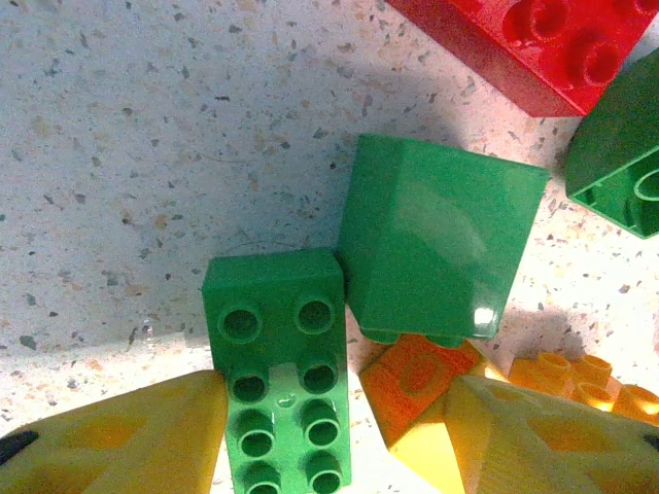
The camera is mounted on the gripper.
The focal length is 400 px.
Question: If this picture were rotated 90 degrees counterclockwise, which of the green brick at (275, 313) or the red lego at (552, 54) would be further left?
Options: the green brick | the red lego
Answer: the red lego

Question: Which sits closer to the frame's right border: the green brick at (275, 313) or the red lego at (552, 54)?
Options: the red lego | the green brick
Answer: the red lego

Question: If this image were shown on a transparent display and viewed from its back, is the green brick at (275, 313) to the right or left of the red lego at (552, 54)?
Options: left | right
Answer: right

